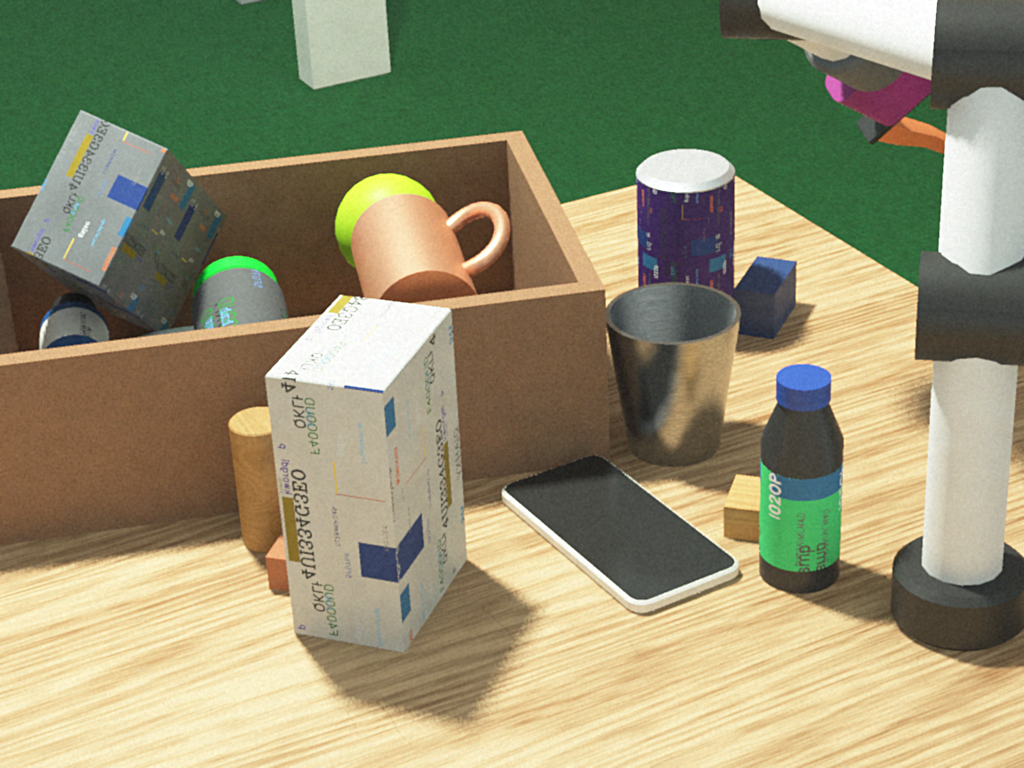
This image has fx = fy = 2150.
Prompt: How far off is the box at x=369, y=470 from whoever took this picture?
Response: 1.12m

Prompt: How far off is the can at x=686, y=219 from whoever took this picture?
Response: 1.42m

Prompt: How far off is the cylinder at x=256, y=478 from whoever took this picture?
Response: 1.24m

